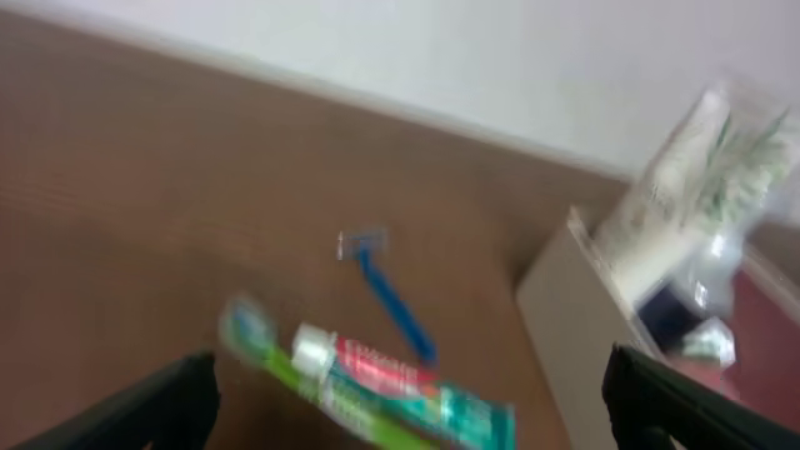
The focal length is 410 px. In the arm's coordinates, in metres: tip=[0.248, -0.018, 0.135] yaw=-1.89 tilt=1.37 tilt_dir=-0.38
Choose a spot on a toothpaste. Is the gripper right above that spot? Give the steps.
Toothpaste: pixel (400, 383)
Where the gripper would land: below the picture
Gap right in the picture ≈ 0.044 m
Gap up in the picture ≈ 0.082 m
Picture right, in the arm's axes = (cos(yaw), sin(yaw)) = (cos(-1.89), sin(-1.89)) = (-0.314, -0.949)
Picture up, in the arm's axes = (-sin(yaw), cos(yaw)) = (0.949, -0.314)
Move = gap right × picture right + gap up × picture up = 0.044 × (-0.314, -0.949) + 0.082 × (0.949, -0.314) = (0.064, -0.068) m
Goal = tip + move = (0.248, -0.018) + (0.064, -0.068) = (0.312, -0.086) m
Distance to move = √(0.064² + (-0.068)²) = 0.093 m
Lined up (within 0.02 m)? 0.093 ≥ 0.02, so no
